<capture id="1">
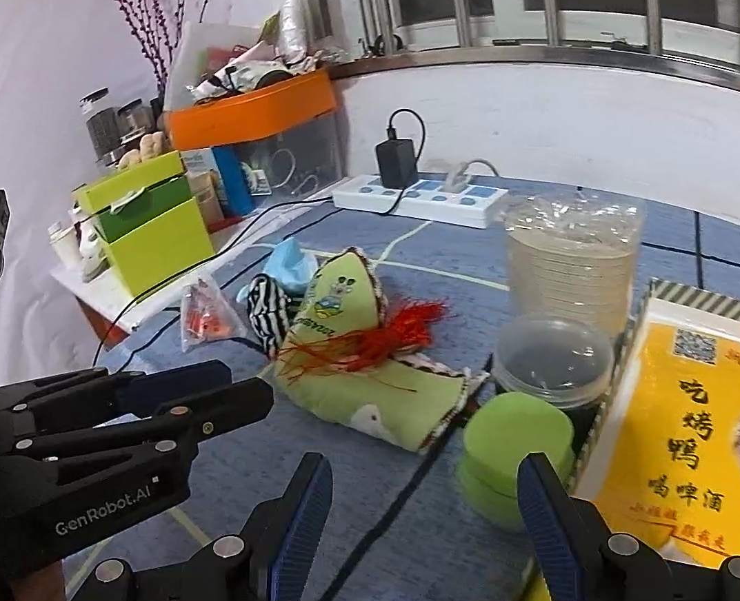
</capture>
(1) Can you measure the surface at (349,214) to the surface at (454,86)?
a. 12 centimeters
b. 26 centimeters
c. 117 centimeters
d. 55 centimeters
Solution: b.
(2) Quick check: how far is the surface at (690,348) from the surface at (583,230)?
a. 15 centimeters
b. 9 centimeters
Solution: a.
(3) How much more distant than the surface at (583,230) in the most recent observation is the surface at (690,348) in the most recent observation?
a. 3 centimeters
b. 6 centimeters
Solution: a.
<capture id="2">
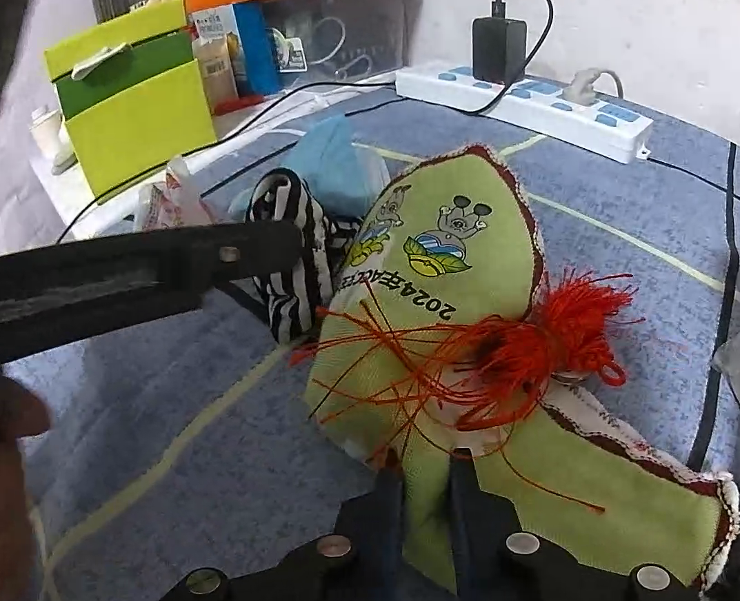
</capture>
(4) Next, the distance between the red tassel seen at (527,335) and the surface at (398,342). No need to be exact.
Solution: 4 centimeters
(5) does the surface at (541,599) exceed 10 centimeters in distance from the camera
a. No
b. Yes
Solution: a.
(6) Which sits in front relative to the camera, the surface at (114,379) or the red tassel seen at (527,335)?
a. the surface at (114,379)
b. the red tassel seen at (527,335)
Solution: b.
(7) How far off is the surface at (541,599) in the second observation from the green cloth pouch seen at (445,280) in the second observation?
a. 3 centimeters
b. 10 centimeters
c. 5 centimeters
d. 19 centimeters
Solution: b.
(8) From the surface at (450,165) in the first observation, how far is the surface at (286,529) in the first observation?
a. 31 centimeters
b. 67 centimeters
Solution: b.
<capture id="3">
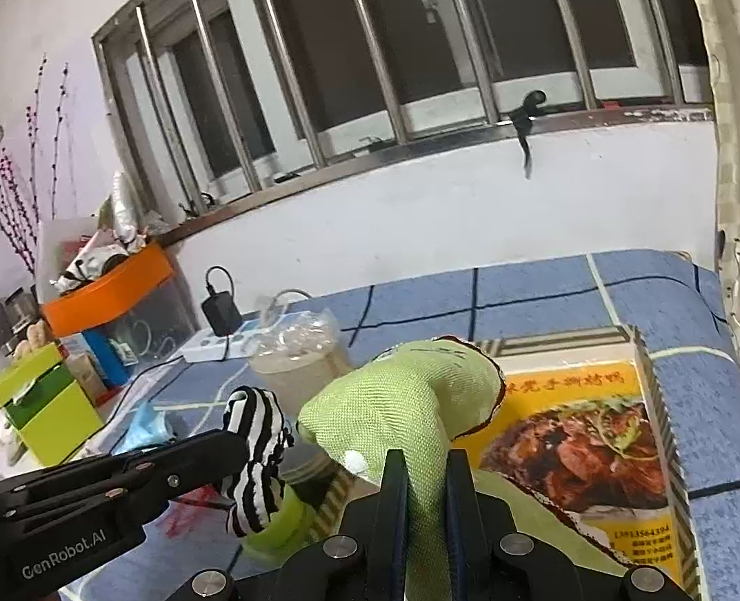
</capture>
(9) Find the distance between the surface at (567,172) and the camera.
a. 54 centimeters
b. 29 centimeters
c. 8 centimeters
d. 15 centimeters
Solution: a.
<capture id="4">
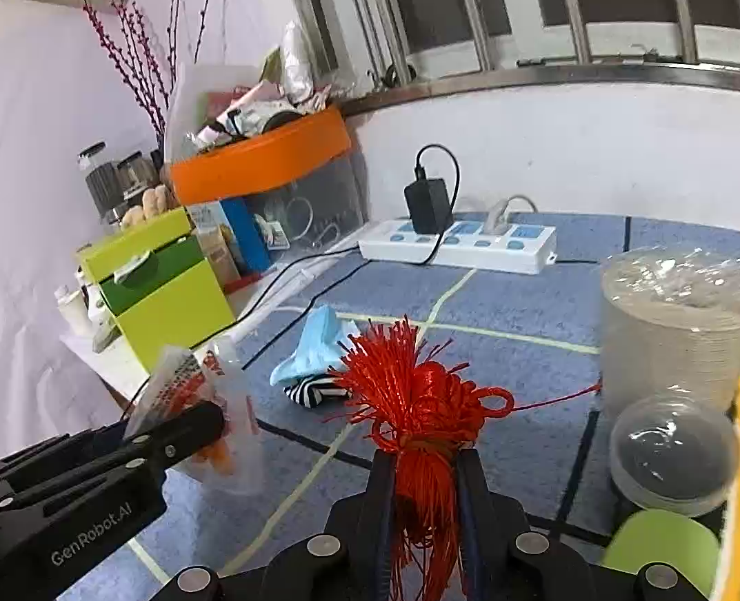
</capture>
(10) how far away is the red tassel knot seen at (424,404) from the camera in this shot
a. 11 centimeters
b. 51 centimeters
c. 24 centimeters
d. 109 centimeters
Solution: a.
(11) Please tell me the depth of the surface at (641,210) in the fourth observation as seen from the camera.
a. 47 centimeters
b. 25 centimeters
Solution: a.
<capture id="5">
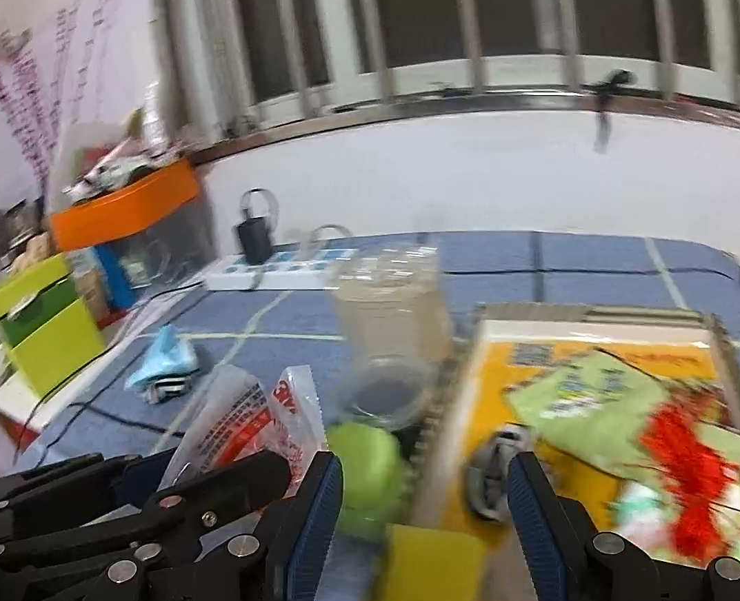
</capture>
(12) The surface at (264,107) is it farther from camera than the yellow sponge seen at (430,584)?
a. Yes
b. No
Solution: a.
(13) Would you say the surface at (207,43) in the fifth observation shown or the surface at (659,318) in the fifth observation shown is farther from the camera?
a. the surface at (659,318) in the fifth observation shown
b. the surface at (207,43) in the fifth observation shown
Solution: b.
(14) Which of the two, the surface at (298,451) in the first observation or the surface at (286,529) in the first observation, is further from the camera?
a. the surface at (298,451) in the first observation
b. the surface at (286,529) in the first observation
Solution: a.
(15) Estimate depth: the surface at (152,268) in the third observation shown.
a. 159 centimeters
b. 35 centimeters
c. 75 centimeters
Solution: c.
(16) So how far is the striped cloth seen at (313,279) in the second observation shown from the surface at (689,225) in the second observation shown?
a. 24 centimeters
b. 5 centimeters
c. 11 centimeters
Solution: a.
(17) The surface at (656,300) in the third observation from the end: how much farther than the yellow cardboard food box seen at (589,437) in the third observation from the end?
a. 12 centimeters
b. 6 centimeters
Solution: a.
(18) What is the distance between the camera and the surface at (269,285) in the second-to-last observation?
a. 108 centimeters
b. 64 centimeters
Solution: b.
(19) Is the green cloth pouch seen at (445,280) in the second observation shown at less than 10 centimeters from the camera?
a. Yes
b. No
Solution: b.
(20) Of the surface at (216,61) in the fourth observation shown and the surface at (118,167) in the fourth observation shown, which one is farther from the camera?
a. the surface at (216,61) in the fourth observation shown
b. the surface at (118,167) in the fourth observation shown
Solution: b.
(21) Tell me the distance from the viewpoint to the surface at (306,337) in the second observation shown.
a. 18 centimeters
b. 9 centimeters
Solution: a.
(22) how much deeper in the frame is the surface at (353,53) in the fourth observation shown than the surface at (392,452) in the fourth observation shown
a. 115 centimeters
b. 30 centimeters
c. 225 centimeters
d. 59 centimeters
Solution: d.
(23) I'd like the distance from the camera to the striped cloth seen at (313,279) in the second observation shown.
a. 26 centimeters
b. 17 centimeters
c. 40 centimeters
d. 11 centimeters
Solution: b.
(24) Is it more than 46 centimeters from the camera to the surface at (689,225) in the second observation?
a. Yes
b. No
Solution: b.
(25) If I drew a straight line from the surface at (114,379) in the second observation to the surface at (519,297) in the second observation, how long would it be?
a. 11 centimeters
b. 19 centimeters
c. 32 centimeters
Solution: b.
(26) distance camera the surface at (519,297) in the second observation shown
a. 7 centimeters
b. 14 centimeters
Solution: b.
